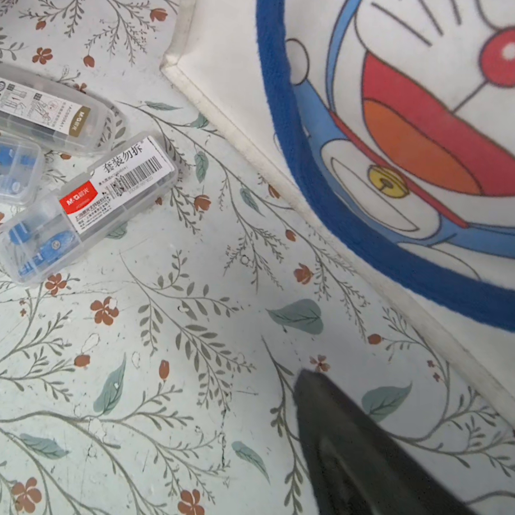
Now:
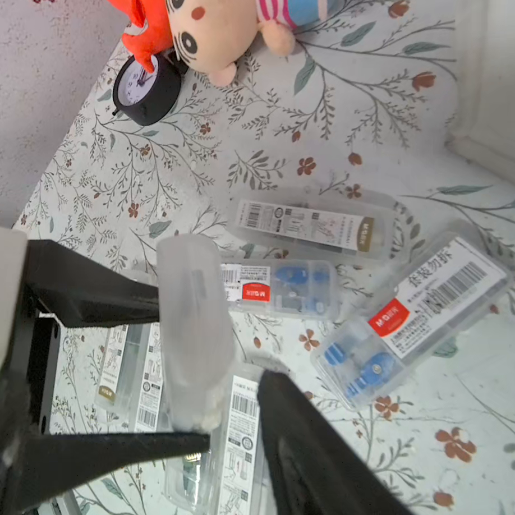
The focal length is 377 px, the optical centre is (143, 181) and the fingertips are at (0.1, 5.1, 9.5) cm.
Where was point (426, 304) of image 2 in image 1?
[112, 188]
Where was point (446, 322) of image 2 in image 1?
[123, 203]
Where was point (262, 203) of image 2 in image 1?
out of view
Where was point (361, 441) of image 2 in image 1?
[23, 319]
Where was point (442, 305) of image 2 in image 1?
[124, 189]
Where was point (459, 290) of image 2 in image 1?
[140, 178]
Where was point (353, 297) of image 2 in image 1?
[52, 184]
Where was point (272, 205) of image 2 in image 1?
out of view
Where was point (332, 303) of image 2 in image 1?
[30, 185]
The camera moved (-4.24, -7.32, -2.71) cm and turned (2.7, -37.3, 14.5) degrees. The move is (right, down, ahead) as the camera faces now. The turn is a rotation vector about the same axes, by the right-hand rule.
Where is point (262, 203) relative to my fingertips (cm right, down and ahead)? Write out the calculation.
Same point in image 1: out of view, so can't triangulate
Depth by eye ≈ 33.8 cm
Right of the camera = (x − centre x) × depth / focal length = (262 − 143) × 33.8 / 377 = 10.7 cm
Down from the camera = (y − centre y) × depth / focal length = (203 − 181) × 33.8 / 377 = 2.0 cm
From the fingertips = (right, down, depth) − fingertips = (10.7, 2.0, 33.8) − (0.1, 5.1, 9.5) = (10.6, -3.1, 24.3) cm
Between the fingers? no
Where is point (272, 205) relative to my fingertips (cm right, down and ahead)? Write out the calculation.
Same point in image 1: out of view, so can't triangulate
Depth by eye ≈ 33.0 cm
Right of the camera = (x − centre x) × depth / focal length = (272 − 143) × 33.0 / 377 = 11.3 cm
Down from the camera = (y − centre y) × depth / focal length = (205 − 181) × 33.0 / 377 = 2.1 cm
From the fingertips = (right, down, depth) − fingertips = (11.3, 2.1, 33.0) − (0.1, 5.1, 9.5) = (11.2, -3.0, 23.5) cm
Between the fingers? no
